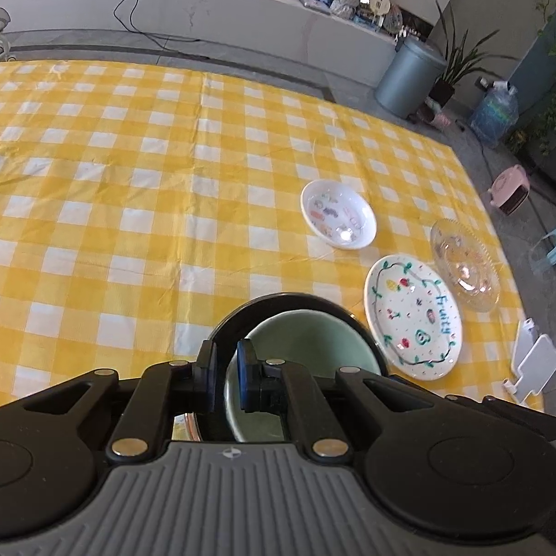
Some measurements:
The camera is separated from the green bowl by 179 mm.
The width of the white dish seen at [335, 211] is 92 mm.
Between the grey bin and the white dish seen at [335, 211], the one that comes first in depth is the white dish.
